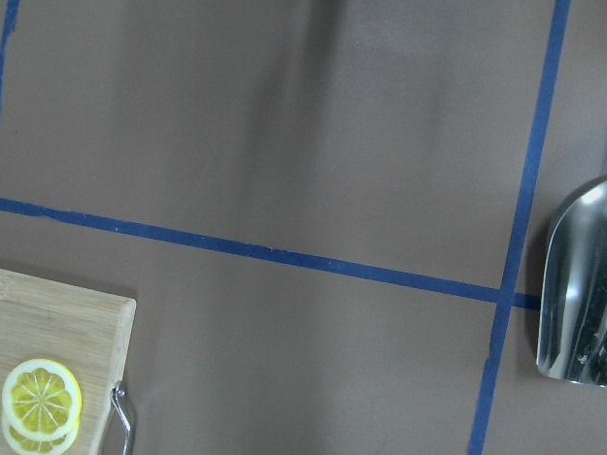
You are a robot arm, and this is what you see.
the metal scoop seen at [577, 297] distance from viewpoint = 0.295 m.
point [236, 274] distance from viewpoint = 0.333 m.
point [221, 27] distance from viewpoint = 0.330 m.
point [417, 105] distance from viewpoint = 0.320 m.
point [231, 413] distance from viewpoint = 0.335 m.
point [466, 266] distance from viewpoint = 0.319 m.
